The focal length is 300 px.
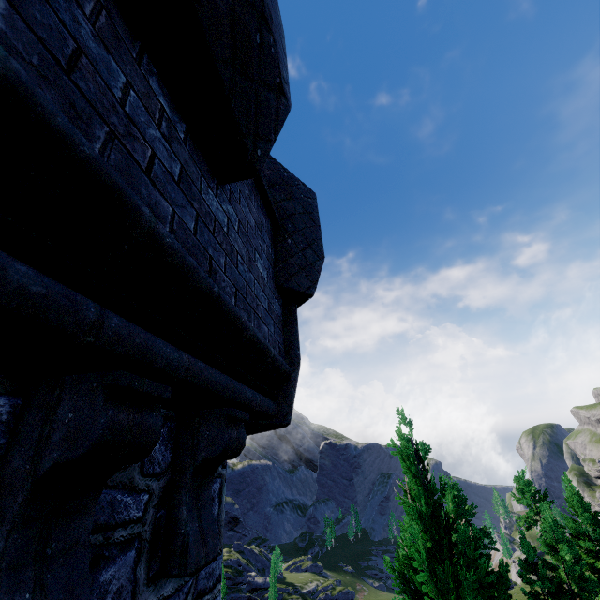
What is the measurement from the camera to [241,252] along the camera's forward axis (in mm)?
2229

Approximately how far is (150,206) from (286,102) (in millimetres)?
1458

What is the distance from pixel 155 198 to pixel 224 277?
0.68 meters

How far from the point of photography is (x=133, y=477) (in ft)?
5.02

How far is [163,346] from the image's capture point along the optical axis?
4.11 feet

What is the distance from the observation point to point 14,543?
89 centimetres

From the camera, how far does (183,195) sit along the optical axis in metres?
1.47

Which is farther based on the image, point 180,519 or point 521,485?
point 521,485

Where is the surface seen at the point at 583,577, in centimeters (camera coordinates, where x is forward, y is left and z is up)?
(2273, -2149, -2106)

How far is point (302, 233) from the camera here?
3785 millimetres

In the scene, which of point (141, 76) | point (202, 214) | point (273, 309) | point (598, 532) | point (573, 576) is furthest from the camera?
point (598, 532)

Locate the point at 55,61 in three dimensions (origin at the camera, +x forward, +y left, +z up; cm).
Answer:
(84, 69, 67)

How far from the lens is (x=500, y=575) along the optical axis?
4.75 meters

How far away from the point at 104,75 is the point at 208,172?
80 centimetres

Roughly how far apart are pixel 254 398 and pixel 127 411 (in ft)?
4.01

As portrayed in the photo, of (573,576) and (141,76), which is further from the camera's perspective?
(573,576)

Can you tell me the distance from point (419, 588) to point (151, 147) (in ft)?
24.1

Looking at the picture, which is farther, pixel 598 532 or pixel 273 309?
pixel 598 532

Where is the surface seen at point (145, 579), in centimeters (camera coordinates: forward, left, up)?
(151, 78, -141)

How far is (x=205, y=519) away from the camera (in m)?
1.85

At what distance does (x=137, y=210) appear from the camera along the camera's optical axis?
39.4 inches

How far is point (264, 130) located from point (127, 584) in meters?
2.52

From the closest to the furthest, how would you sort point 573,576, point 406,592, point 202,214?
point 202,214 < point 406,592 < point 573,576
